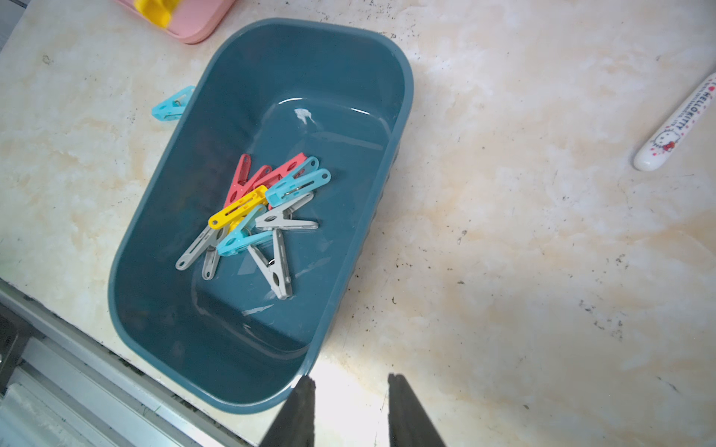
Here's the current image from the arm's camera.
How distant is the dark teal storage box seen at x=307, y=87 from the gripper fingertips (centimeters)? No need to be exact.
24 cm.
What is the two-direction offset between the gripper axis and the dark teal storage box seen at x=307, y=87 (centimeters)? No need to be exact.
5 cm to the left, 10 cm up.
